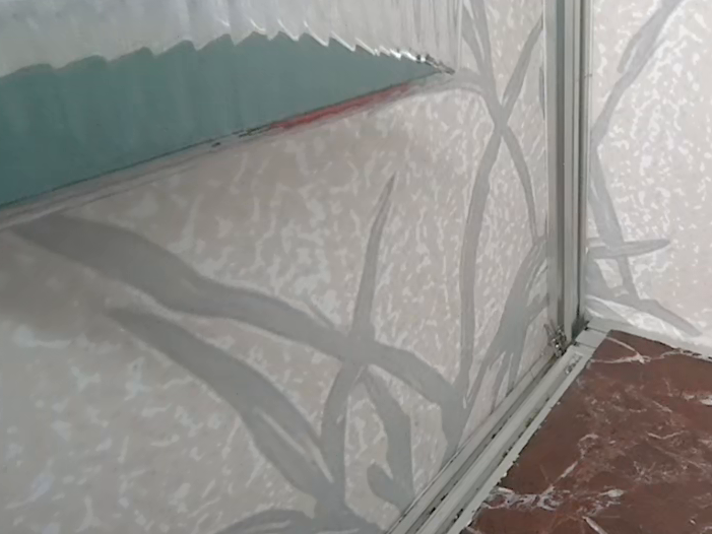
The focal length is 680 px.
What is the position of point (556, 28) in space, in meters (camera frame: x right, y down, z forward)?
(0.178, -0.201, 0.598)

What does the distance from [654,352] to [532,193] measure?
0.192 m

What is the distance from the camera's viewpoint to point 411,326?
554 mm

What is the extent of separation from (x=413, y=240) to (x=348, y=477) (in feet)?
0.563

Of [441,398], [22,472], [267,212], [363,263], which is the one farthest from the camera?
[441,398]

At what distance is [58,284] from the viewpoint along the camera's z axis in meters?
0.357

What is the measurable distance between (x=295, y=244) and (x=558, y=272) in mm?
353

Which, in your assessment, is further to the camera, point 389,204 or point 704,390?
point 704,390

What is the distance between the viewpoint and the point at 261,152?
16.55 inches

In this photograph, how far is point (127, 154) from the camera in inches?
9.07

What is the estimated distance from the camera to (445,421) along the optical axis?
61.4 centimetres

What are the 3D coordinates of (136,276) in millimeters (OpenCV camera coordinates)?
(-97, 5, 382)

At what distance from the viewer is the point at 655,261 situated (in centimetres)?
65.0

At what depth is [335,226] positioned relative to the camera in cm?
47.3

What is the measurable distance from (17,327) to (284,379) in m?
0.156

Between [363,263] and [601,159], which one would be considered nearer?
[363,263]

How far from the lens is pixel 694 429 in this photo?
0.531 m

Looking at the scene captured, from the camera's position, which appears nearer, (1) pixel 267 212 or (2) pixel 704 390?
(1) pixel 267 212

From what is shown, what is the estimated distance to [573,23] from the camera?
0.583 m

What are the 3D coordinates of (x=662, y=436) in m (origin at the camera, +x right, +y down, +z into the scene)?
(0.256, 0.136, 0.533)

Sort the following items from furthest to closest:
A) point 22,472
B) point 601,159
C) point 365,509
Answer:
point 601,159, point 365,509, point 22,472

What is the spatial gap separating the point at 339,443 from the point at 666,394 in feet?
0.955

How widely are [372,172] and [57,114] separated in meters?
0.284
